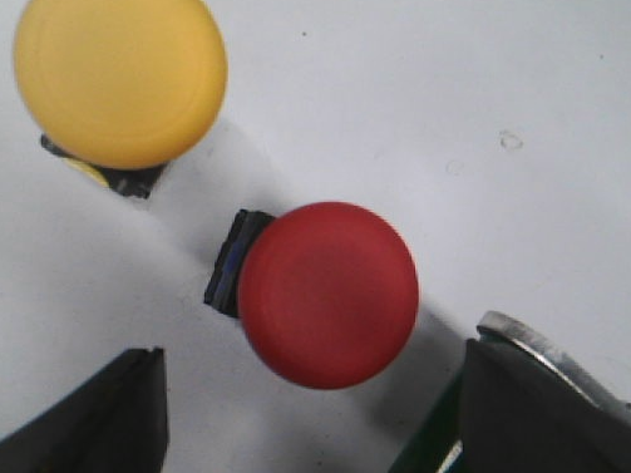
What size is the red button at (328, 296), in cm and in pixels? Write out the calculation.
Real span ~ 3.8 cm
Edges: (287, 213), (369, 376)
Span in pixels = sqrt((369 - 287)**2 + (376 - 213)**2) = 182 px
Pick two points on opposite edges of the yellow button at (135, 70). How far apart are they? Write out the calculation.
Real span ~ 3.8 cm
Edges: (15, 70), (226, 70)
Span in pixels = 226 - 15 = 211 px
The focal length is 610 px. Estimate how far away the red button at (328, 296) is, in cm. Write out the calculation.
Distance = focal length * real span / span in pixels = 610 * 3.8 / 182 = 12.7 cm
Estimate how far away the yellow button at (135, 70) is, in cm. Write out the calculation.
Distance = focal length * real span / span in pixels = 610 * 3.8 / 211 = 11.0 cm
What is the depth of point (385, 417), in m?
0.207
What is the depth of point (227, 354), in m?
0.194
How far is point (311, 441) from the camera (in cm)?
20.1
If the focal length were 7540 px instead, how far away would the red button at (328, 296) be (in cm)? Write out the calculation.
Distance = focal length * real span / span in pixels = 7540 * 3.8 / 182 = 157.4 cm
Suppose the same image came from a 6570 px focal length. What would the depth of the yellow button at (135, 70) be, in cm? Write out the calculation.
Distance = focal length * real span / span in pixels = 6570 * 3.8 / 211 = 118.3 cm
